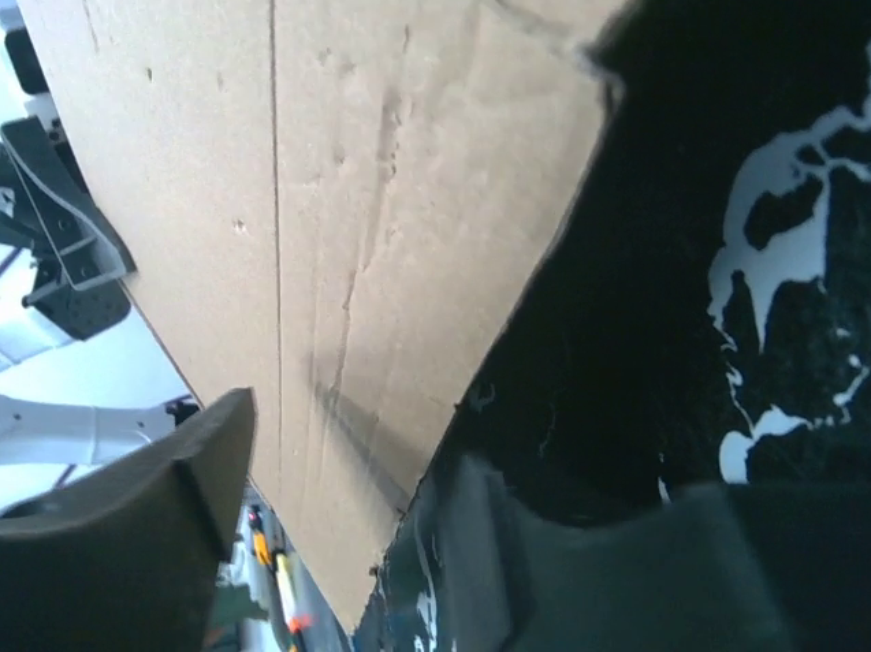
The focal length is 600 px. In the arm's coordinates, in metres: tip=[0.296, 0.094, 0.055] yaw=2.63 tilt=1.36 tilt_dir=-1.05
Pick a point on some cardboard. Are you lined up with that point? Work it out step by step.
Cardboard: pixel (334, 145)
Spot straight below the gripper: (496, 381)
Error right in the picture: about 0.036 m, after correcting for the viewing angle (in raw pixels, the point is left of the landing spot)
Error up in the picture: about 0.063 m
Picture right, in the arm's axes = (cos(yaw), sin(yaw)) = (cos(2.63), sin(2.63)) = (-0.872, 0.490)
Picture up, in the arm's axes = (-sin(yaw), cos(yaw)) = (-0.490, -0.872)
Move = error right * picture right + error up * picture up = 0.036 * (-0.872, 0.490) + 0.063 * (-0.490, -0.872) = (-0.062, -0.037) m
Target = tip + move = (0.296, 0.094) + (-0.062, -0.037) = (0.234, 0.057) m
Length of the move = sqrt((-0.062)^2 + (-0.037)^2) = 0.072 m
Lined up (within 0.02 m)? 0.072 >= 0.02, so no
